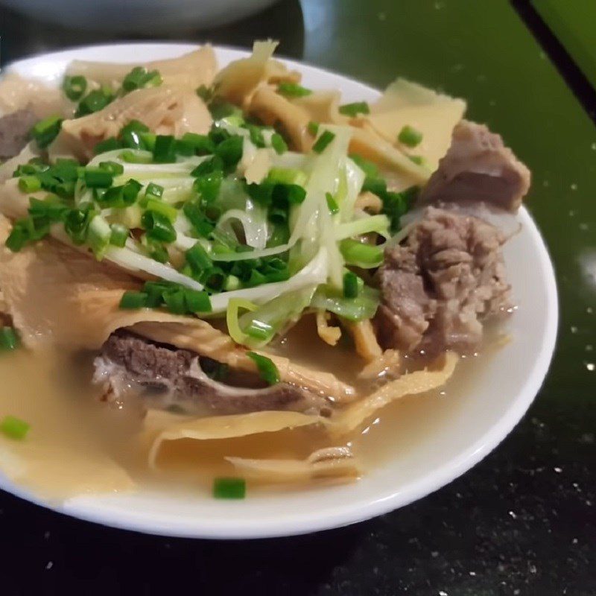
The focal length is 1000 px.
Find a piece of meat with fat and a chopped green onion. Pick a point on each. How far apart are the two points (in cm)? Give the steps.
Piece of meat with fat: pixel (188, 381), depth ≈ 27.9 cm
Chopped green onion: pixel (360, 253), depth ≈ 30.7 cm
Offset in the image plane ≈ 6.2 cm
Depth offset = 30.7 - 27.9 = 2.8 cm
Distance = √(offset in the image plane² + depth offset²) = √(6.2² + 2.8²) = 6.8 cm
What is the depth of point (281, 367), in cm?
28.2
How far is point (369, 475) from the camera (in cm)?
26.3
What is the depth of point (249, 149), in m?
0.318
